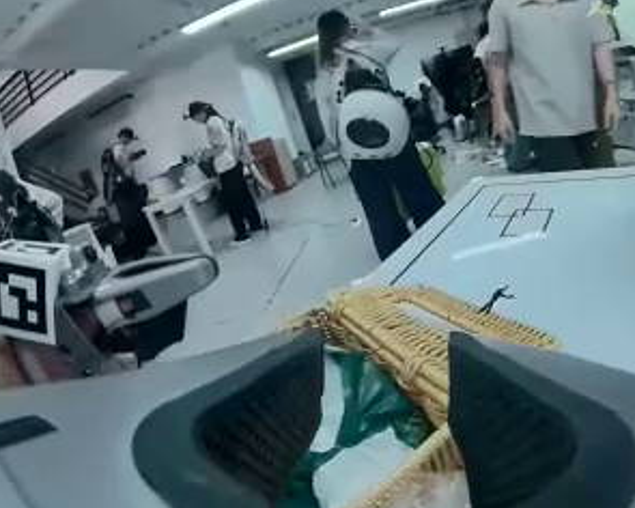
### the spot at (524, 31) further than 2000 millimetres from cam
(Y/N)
N

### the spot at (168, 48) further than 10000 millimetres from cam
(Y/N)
N

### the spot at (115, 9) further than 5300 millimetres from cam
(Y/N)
N

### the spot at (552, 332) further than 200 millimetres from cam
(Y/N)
Y

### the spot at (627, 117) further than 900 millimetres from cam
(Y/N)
Y

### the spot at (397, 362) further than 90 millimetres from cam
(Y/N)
Y

